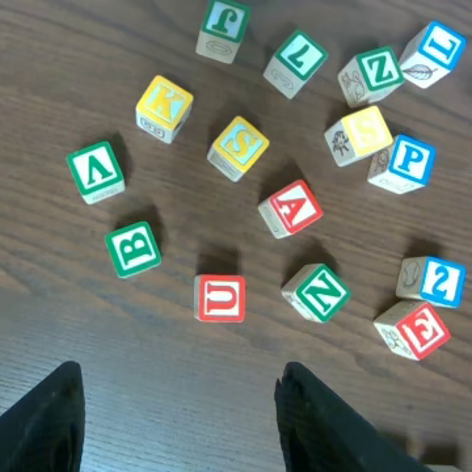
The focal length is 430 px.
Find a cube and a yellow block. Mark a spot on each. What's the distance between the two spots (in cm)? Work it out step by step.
Cube: pixel (164, 106), depth ~ 29.1 cm
Yellow block: pixel (243, 143), depth ~ 29.2 cm
Offset in the image plane ~ 5.9 cm
Depth offset = 29.2 - 29.1 = 0.1 cm
Distance = sqrt(offset in the image plane**2 + depth offset**2) = sqrt(5.9**2 + 0.1**2) = 5.9 cm
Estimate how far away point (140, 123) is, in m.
0.31
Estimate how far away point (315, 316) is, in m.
0.28
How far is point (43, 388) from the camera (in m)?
0.08
